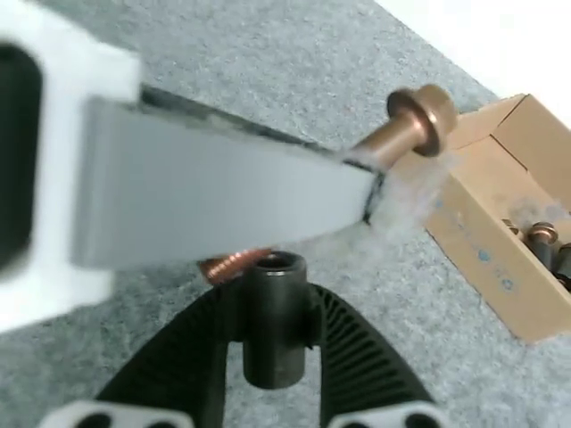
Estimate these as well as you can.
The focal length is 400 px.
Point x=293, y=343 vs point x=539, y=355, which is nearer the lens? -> point x=293, y=343
